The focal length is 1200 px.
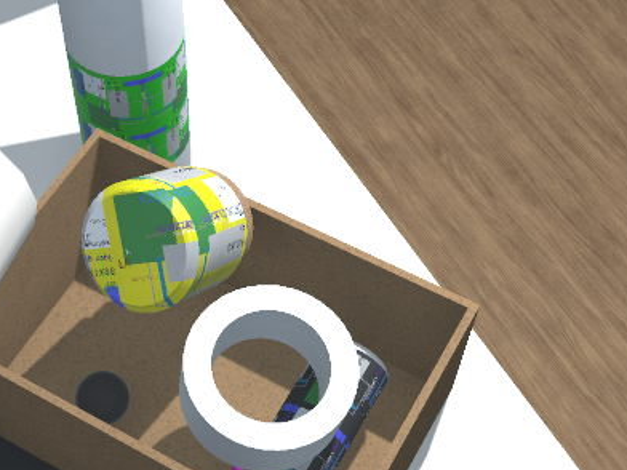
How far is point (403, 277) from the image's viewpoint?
80.6cm

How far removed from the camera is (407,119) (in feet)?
6.091

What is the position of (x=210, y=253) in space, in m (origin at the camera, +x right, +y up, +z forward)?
(-0.066, -0.012, 0.764)

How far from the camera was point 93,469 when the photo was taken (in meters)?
0.799

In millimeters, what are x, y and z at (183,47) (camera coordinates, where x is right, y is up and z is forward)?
(-95, 137, 877)

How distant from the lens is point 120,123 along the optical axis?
35.08 inches

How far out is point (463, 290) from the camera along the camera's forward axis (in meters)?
1.688

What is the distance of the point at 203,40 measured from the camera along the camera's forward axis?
42.56 inches

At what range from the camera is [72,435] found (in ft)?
2.517

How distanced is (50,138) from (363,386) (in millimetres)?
374

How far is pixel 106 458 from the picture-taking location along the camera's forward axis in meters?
0.767

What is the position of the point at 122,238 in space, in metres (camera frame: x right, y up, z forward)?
(-0.122, -0.002, 0.761)

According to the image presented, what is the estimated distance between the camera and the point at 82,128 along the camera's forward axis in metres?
0.928
